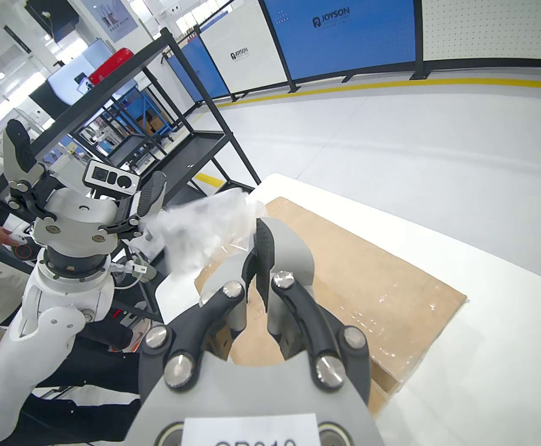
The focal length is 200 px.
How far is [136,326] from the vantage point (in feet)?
4.217

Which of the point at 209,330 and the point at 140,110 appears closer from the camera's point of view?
the point at 209,330

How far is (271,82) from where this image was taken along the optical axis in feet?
8.487

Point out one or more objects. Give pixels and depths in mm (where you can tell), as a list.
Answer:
- white sticker (249, 431): 58 mm
- clear plastic bag (203, 237)

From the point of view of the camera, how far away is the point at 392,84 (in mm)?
1725

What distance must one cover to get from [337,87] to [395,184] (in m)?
1.609

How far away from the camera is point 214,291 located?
0.314ft

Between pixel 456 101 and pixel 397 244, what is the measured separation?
5.544 ft

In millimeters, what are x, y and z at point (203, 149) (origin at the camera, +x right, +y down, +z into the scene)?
(-258, -330, 851)

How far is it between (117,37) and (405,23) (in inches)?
140.06

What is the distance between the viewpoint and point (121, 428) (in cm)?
77.2

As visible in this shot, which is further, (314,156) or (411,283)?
(314,156)

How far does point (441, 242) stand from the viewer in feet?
1.225

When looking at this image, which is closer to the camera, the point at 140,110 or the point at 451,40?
the point at 451,40

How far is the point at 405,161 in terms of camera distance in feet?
3.990

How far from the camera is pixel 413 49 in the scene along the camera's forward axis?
147.7 centimetres

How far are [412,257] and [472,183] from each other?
1.023 m

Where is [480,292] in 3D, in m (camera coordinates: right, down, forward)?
(0.352, 0.101, 0.308)
